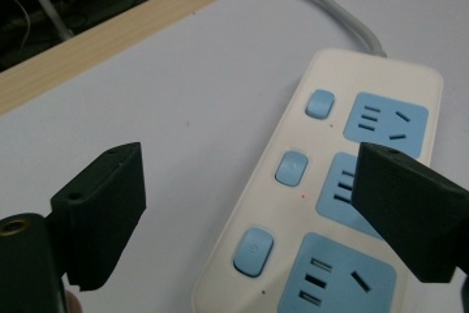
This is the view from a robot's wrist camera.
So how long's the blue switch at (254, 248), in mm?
18 mm

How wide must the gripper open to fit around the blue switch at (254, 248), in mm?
12 mm

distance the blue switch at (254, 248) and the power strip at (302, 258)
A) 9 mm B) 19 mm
B

